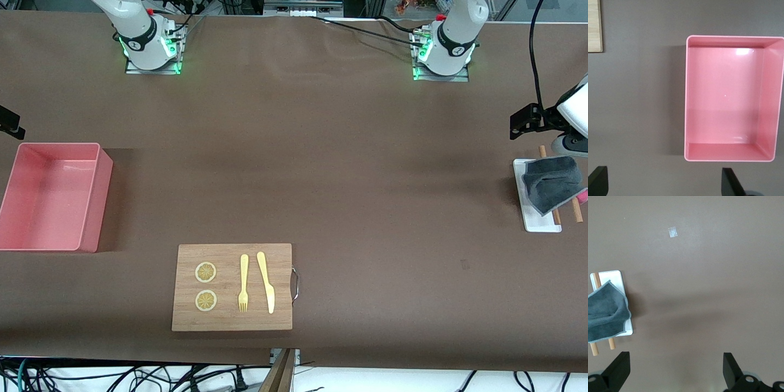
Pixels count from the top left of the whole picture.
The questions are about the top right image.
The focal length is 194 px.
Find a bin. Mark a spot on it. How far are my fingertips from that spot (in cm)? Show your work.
Where the fingertips would meet: pixel (666, 171), depth ≈ 16.4 cm
Bin: pixel (732, 152), depth ≈ 55.2 cm
Ahead = object depth - fingertip depth = 55.2 - 16.4 = 38.8 cm
Right of the fingertips ≈ 16.4 cm
Down from the fingertips ≈ 8.9 cm
Distance = sqrt(ahead^2 + right^2 + down^2) = sqrt(38.8^2 + 16.4^2 + 8.9^2) = 43.1 cm
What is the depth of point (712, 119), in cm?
59.7
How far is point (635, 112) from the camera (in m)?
0.594
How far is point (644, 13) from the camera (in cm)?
54.6
